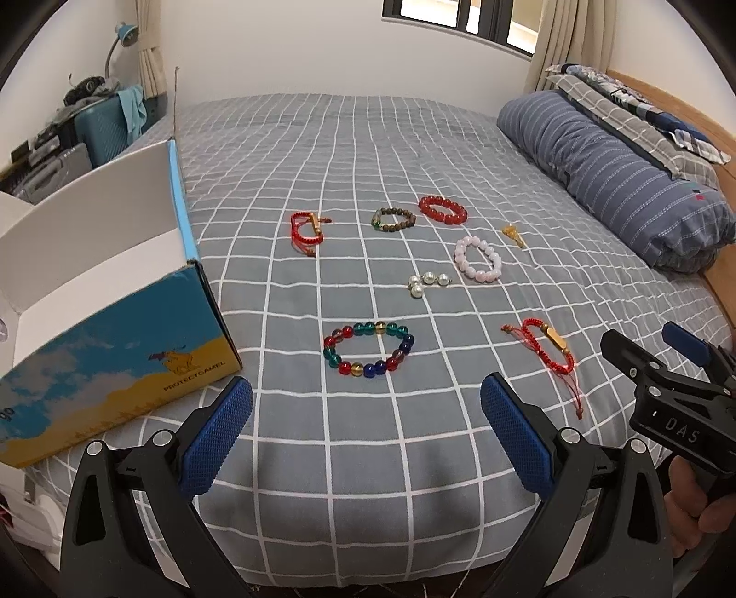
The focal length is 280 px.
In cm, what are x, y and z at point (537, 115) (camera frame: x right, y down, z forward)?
(57.8, -63.2, 66.6)

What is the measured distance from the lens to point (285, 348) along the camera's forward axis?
21.6 cm

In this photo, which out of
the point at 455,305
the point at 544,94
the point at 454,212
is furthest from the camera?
the point at 544,94

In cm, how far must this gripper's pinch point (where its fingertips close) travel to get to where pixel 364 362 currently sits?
8.8

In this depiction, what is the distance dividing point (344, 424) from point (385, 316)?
105 mm

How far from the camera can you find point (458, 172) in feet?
1.842

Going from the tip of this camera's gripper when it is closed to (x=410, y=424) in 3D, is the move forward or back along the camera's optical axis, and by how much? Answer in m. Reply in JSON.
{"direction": "forward", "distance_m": 0.049}

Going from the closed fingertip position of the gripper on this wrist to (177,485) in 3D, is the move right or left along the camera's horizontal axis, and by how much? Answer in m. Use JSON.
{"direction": "left", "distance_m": 0.045}

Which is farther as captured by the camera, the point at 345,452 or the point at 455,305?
the point at 455,305

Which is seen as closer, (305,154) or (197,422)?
(197,422)

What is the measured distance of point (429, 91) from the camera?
37.22 inches

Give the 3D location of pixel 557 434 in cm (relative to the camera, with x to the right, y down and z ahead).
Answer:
(5.7, 3.9, 6.3)

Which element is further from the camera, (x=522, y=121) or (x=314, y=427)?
(x=522, y=121)

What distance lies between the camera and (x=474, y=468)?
15.6cm

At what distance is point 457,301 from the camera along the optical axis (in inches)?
10.49

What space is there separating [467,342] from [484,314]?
0.042 metres

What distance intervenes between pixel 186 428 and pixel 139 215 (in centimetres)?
31.3

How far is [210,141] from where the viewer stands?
0.631 meters

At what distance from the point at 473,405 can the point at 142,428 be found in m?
0.254

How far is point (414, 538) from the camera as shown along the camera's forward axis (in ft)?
0.416

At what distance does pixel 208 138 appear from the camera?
25.94 inches

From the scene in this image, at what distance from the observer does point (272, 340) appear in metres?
0.220

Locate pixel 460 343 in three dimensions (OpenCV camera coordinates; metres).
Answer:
(0.082, 0.036, 0.233)

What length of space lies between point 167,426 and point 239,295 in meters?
0.136

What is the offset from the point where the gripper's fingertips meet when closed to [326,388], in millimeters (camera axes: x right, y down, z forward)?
(-28, 28, 66)

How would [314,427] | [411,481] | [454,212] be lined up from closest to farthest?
1. [411,481]
2. [314,427]
3. [454,212]
